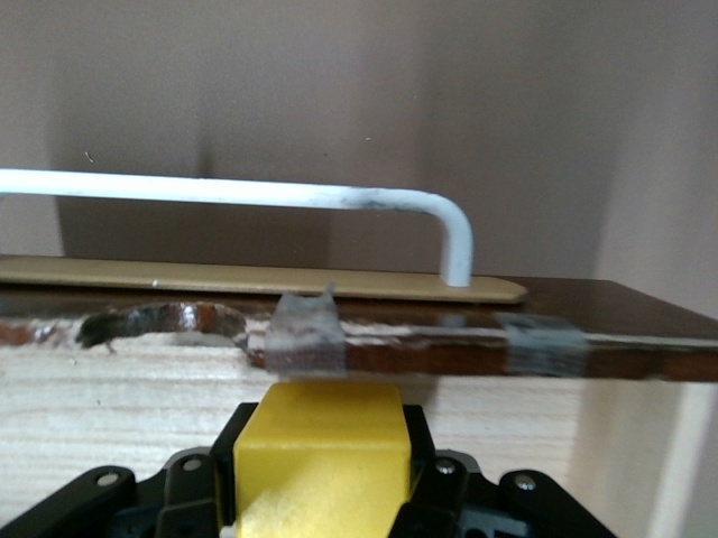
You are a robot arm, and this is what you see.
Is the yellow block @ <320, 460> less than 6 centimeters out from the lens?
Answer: no
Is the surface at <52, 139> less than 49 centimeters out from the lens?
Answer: yes
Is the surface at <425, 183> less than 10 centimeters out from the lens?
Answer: no
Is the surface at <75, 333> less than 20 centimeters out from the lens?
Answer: yes
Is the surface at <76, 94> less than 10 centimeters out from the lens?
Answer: no
